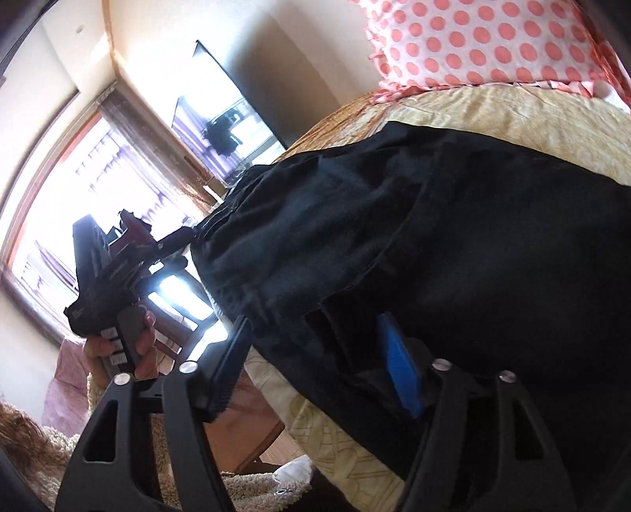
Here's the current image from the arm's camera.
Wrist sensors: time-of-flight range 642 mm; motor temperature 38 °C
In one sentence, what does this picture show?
It shows a tilted view of a room where black fabric is spread on a bed, with black gripper parts in the foreground and a person's hand holding a black device at the left.

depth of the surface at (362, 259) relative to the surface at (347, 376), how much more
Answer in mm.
51mm

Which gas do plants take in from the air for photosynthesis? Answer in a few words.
Carbon dioxide

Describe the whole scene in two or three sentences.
A large piece of black fabric lies across a bed with a cream-coloured cover, and a pink pillow with darker polka dots rests behind it. A hand at the left holds a black handheld device, while dark gripper parts reach in from the bottom edge. In the background are a curtained window letting in bright light and a flat screen on the wall.

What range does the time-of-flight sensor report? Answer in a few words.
642 mm

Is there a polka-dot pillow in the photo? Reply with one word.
Yes

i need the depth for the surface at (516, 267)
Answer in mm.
97mm

